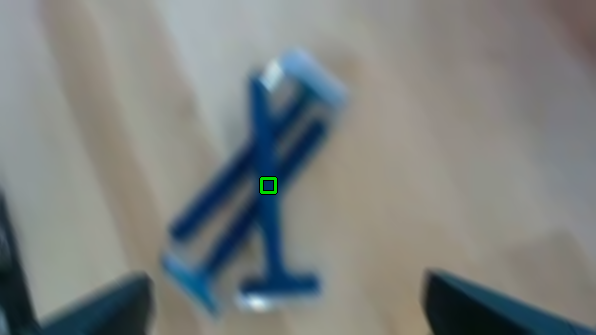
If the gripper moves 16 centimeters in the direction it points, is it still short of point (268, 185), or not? no
